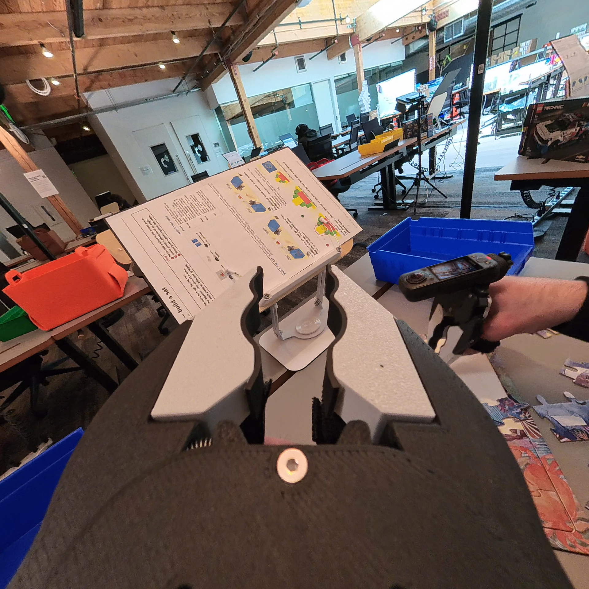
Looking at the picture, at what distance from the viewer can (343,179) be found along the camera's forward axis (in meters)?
2.33

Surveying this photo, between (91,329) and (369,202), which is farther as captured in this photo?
(369,202)

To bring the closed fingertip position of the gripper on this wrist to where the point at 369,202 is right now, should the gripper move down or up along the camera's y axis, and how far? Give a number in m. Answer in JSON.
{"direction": "up", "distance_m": 1.354}

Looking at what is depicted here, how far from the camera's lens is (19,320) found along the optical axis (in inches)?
51.82

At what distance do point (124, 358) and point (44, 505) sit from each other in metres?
1.59

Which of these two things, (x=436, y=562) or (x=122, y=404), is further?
(x=122, y=404)

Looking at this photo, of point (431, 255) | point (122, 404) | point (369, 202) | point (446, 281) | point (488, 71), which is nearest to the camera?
point (122, 404)

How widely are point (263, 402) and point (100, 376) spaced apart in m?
1.82

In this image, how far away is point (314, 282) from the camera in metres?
2.30

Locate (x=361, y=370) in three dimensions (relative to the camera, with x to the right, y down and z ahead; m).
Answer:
(0.020, 0.023, 0.074)

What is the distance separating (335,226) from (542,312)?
1.239ft

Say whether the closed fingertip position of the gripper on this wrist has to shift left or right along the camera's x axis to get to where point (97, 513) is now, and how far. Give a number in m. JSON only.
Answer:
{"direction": "left", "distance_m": 0.037}

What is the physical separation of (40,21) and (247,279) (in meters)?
5.97

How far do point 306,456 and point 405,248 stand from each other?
805mm

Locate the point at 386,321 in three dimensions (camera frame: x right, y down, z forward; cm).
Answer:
(3.4, 1.0, 9.2)

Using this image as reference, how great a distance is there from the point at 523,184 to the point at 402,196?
224.2 cm

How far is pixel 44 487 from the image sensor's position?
0.39 m

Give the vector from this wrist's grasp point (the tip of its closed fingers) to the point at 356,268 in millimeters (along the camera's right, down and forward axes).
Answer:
(197, -67, 627)

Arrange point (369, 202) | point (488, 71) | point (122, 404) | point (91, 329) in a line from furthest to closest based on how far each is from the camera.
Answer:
point (488, 71)
point (369, 202)
point (91, 329)
point (122, 404)

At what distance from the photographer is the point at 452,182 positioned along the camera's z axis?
3.37m

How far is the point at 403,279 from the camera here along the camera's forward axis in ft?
1.10

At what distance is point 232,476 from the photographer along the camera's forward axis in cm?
4.8

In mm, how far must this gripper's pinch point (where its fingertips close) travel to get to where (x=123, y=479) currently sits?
119

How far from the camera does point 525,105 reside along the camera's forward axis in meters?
4.19

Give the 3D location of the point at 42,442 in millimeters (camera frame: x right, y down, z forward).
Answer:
(-1594, 939, 1565)

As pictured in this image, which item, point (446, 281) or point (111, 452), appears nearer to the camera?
point (111, 452)

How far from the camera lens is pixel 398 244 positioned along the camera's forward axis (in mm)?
734
